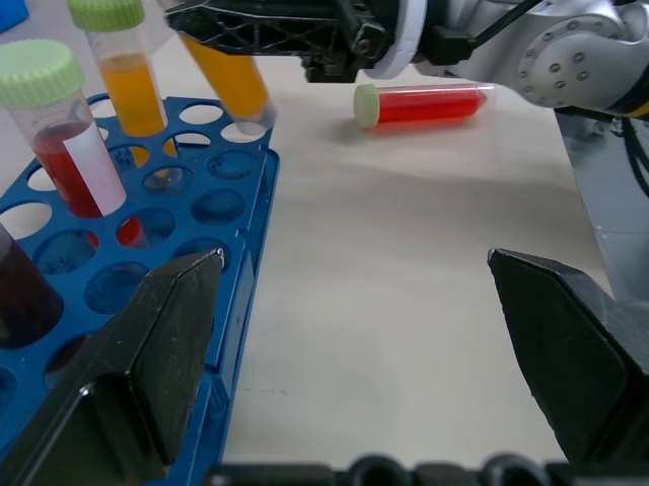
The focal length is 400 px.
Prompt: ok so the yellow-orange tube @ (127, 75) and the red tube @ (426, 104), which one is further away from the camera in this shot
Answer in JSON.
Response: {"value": "red tube"}

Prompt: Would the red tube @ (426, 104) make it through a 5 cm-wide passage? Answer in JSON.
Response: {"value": true}

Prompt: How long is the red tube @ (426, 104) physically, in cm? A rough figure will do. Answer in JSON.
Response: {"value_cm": 11}

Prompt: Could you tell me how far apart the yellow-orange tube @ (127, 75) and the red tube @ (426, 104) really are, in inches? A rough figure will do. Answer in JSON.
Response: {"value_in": 9}

